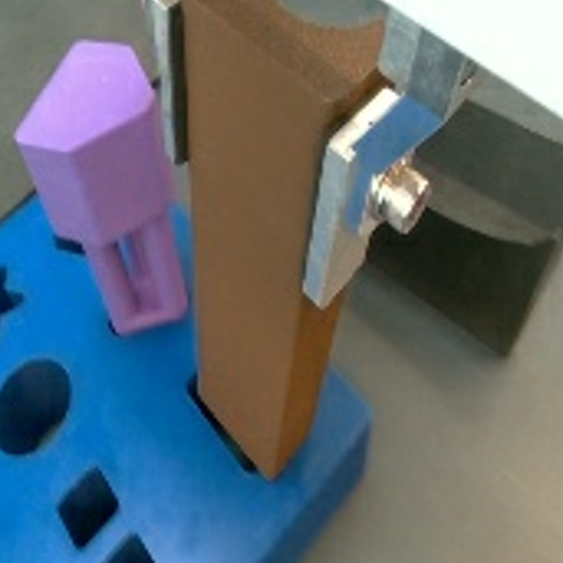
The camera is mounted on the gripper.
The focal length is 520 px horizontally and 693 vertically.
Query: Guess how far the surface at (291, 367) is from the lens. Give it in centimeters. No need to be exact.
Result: The camera is 17 cm from the surface at (291, 367).
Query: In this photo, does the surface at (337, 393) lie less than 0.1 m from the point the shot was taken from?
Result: No
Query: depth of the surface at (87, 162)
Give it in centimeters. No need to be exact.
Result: Roughly 19 cm.
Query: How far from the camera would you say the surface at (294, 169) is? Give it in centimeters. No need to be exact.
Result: Maybe 12 cm.
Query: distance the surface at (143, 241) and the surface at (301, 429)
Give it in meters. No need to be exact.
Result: My estimate is 0.10 m.
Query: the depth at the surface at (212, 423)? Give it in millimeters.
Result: The camera is 288 mm from the surface at (212, 423).
